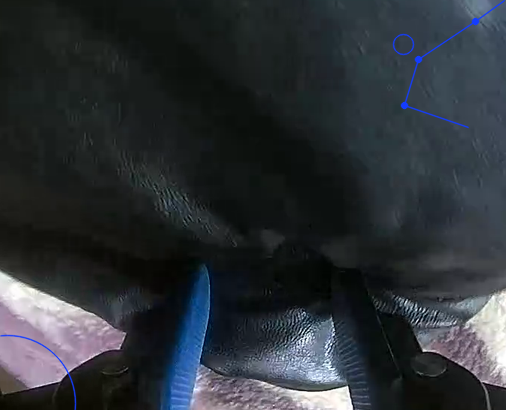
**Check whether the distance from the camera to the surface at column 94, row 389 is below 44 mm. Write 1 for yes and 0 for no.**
0

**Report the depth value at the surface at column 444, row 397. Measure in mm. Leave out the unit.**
72

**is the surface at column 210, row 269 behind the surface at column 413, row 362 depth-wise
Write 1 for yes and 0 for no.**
1

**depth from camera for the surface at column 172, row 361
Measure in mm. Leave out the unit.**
88

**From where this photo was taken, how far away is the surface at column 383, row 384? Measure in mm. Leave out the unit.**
79

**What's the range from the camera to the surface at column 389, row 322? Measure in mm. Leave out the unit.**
94

